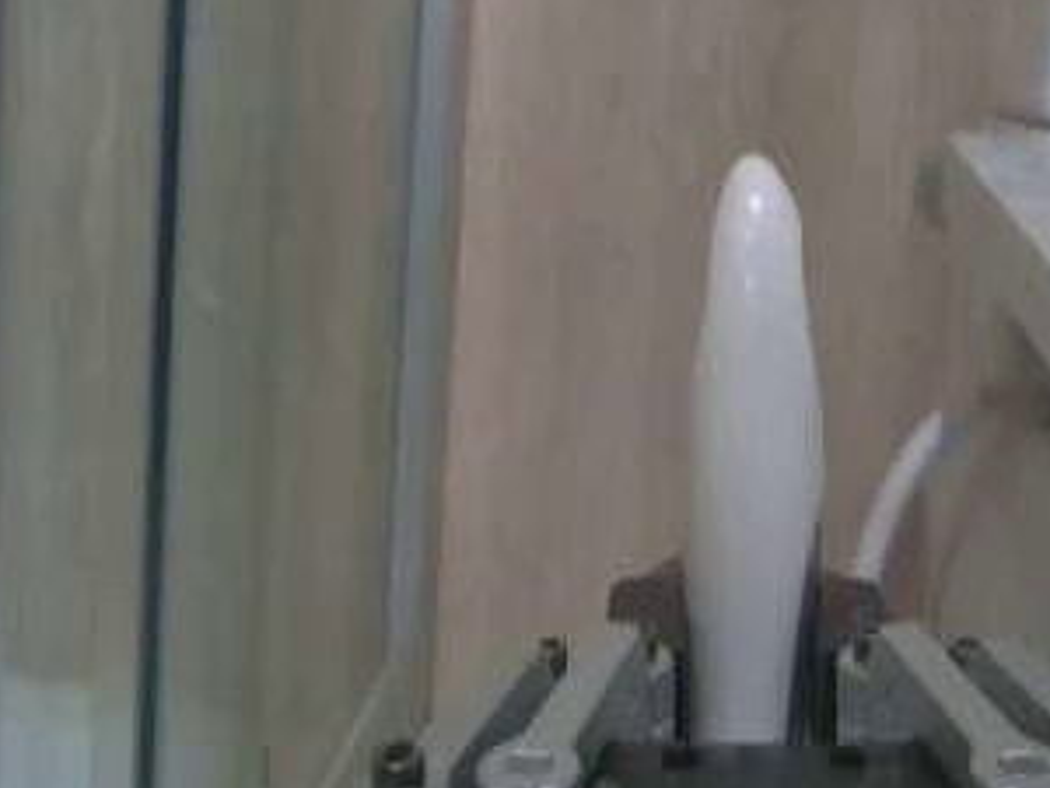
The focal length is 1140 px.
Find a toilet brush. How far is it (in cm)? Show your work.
Location: (750, 418)
Edges: (692, 449), (822, 452)
Size in pixels = sqrt((822 - 692)^2 + (452 - 449)^2) = 130 px
Real size ≈ 2.1 cm
Depth = focal length * real size / size in pixels = 1140 * 2.1 / 130 = 18.4 cm
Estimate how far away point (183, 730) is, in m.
0.497
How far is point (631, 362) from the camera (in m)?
0.851
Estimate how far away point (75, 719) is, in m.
0.419
